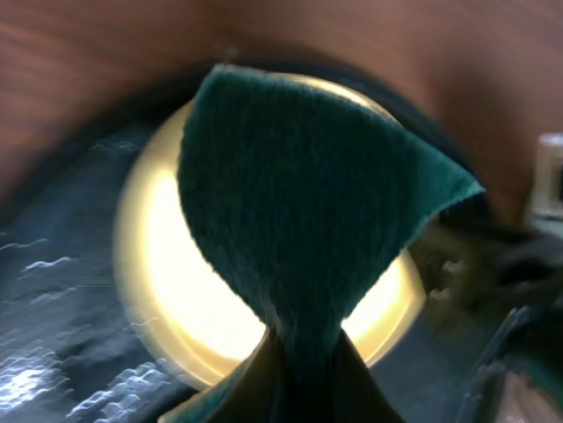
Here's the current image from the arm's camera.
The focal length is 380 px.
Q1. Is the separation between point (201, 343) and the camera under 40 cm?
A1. Yes

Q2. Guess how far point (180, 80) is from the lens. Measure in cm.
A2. 21.8 cm

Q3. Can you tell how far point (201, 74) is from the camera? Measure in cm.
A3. 22.2 cm

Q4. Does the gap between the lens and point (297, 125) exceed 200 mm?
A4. No

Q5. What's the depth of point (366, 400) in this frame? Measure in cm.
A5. 5.9 cm

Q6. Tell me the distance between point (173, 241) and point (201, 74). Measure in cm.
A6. 9.6 cm

